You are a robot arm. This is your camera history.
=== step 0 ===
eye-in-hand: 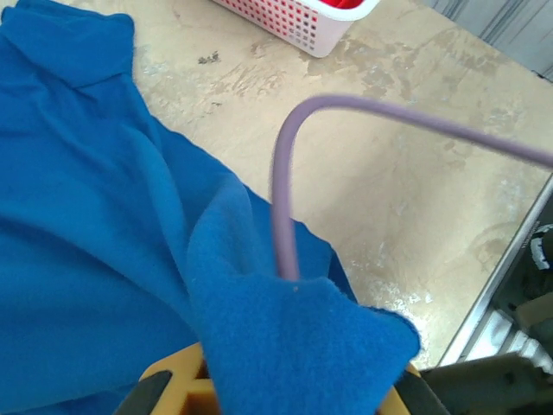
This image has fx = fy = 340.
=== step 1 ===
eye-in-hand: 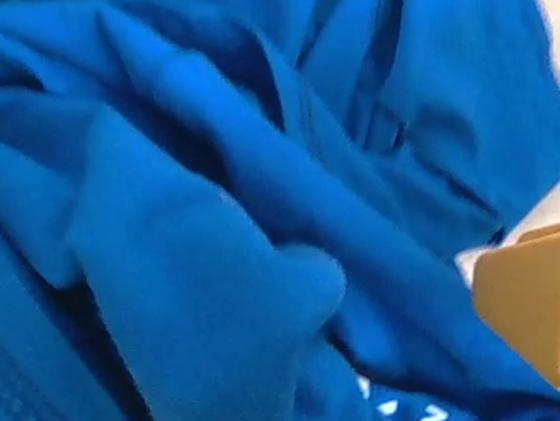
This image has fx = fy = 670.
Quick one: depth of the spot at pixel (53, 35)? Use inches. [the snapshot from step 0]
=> 16.0 inches
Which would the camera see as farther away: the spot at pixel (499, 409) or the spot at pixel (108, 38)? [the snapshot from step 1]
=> The spot at pixel (499, 409)
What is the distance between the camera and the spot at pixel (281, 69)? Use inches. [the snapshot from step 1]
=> 7.9 inches
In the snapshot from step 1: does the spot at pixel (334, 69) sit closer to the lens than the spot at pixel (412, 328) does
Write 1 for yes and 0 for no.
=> 0
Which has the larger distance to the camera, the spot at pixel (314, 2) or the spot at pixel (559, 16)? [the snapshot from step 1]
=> The spot at pixel (559, 16)
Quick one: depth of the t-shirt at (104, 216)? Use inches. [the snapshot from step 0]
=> 13.2 inches
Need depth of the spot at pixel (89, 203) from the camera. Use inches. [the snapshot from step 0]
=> 13.5 inches
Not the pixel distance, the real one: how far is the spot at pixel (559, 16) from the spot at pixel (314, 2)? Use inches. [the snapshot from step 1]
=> 6.7 inches
